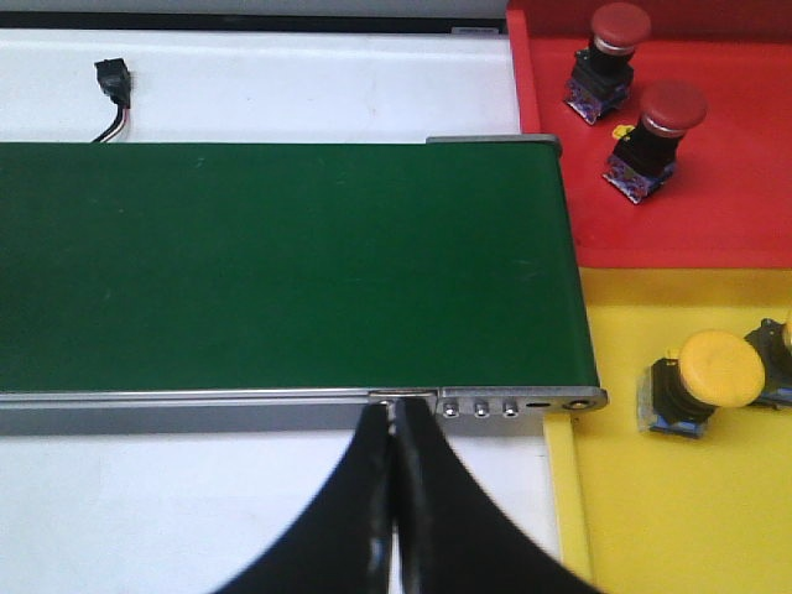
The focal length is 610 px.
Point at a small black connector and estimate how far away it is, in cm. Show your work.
Pixel: (114, 77)
Edges: (110, 60), (118, 105)
Size in the image = √((118 − 110)² + (105 − 60)²) = 46 px
True size ≈ 3.5 cm
Depth = focal length × true size / size in the image = 610 × 3.5 / 46 = 46.4 cm
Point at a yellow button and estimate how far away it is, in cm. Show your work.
Pixel: (722, 370)
Edges: (680, 368), (762, 368)
Size in the image = 762 − 680 = 82 px
True size ≈ 3.7 cm
Depth = focal length × true size / size in the image = 610 × 3.7 / 82 = 27.5 cm
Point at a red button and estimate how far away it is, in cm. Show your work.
Pixel: (620, 24)
Edges: (592, 25), (650, 25)
Size in the image = 650 − 592 = 58 px
True size ≈ 3.6 cm
Depth = focal length × true size / size in the image = 610 × 3.6 / 58 = 37.9 cm
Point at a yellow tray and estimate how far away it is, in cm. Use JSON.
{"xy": [666, 514], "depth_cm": 32.4}
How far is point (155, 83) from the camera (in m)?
0.47
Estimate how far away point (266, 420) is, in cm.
31.8
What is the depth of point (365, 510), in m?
0.08
